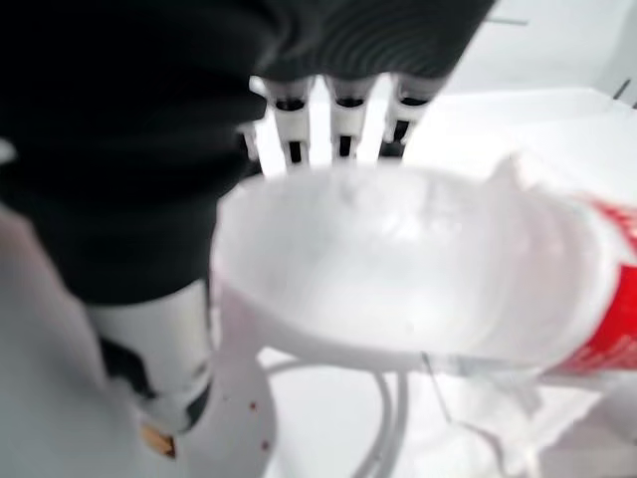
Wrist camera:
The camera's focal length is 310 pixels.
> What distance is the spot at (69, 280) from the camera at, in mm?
62 mm, roughly.
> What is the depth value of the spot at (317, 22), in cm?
I'd estimate 6.7 cm.
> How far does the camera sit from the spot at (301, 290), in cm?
Maybe 13.8 cm.
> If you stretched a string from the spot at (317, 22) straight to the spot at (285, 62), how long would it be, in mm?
My estimate is 21 mm.
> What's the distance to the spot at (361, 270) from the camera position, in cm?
13.5 cm.
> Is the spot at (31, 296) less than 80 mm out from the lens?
No
